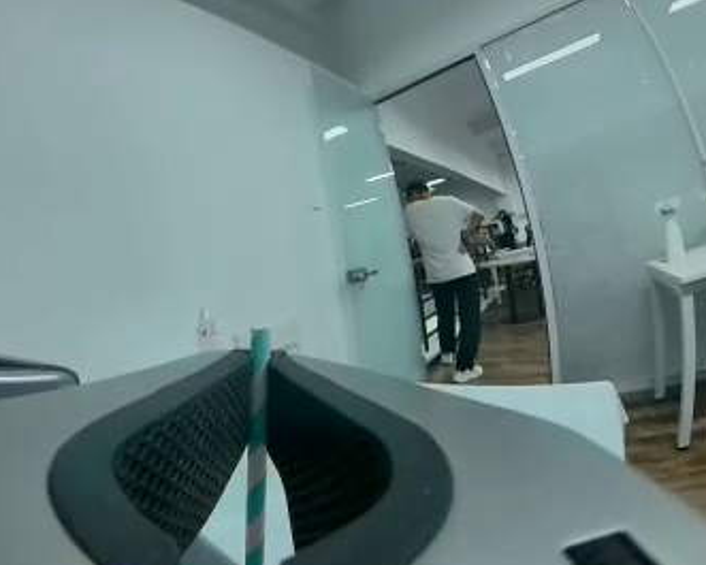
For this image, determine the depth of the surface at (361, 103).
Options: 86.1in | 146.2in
86.1in
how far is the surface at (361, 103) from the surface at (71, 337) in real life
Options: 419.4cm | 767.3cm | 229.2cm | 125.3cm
229.2cm
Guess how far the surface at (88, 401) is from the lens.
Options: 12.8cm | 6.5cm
6.5cm
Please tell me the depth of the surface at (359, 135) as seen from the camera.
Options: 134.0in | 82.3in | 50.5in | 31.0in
82.3in
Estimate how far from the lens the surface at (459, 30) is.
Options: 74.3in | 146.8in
74.3in
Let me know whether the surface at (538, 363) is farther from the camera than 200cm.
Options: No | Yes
Yes
